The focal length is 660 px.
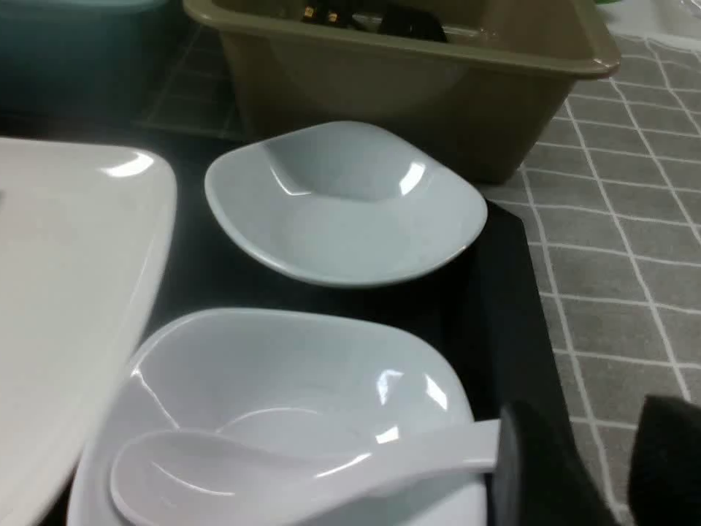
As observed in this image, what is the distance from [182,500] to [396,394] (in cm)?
8.5

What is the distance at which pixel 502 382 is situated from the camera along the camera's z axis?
0.805 ft

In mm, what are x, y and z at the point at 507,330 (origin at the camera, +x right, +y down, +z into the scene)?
(64, 27, 267)

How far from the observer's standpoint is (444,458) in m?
0.201

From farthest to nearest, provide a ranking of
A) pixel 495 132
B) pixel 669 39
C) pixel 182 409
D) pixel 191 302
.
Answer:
pixel 669 39 → pixel 495 132 → pixel 191 302 → pixel 182 409

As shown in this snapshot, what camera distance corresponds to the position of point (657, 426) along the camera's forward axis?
9.7 centimetres

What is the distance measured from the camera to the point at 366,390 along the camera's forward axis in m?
0.259

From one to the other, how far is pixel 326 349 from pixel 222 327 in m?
0.042

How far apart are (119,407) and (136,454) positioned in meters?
0.017

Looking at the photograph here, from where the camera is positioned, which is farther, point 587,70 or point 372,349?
point 587,70

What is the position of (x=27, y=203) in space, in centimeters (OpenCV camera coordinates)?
(-16.1, -3.0, 33.3)

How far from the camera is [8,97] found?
0.388 metres

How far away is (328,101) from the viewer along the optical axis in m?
0.362

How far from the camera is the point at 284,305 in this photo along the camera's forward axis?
0.300 meters

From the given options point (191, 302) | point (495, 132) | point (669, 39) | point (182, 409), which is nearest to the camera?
point (182, 409)

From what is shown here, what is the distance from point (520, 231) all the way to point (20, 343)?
0.227 meters

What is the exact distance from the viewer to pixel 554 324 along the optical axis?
31.4 centimetres

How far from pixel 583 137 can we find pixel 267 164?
236 mm

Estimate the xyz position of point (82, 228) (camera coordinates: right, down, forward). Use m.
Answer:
(-0.130, -0.017, 0.323)

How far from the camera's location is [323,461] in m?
0.235

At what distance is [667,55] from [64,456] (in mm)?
585

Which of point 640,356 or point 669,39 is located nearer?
point 640,356

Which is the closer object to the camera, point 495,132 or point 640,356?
point 640,356
